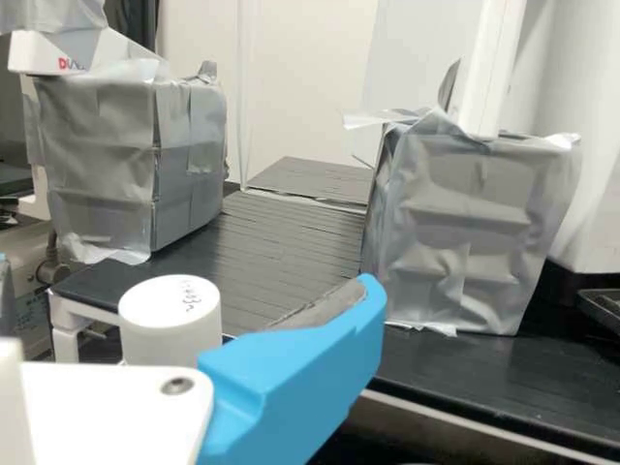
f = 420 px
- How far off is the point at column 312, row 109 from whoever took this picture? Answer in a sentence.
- Measured from the camera, the point at column 312, row 109 is 1102mm away.
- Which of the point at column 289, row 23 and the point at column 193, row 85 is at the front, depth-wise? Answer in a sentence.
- Weighing the point at column 289, row 23 against the point at column 193, row 85 for camera distance, the nearer is the point at column 193, row 85.
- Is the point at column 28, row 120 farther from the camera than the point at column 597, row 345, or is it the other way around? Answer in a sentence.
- Out of the point at column 28, row 120 and the point at column 597, row 345, the one further from the camera is the point at column 28, row 120.
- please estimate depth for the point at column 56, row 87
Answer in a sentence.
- Measured from the camera, the point at column 56, row 87 is 275mm away.
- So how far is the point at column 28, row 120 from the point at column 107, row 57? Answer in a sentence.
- A straight line from the point at column 28, row 120 to the point at column 107, row 57 would be 70mm long.
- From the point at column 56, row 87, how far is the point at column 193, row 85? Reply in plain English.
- Straight-line distance, the point at column 56, row 87 to the point at column 193, row 85: 85mm.
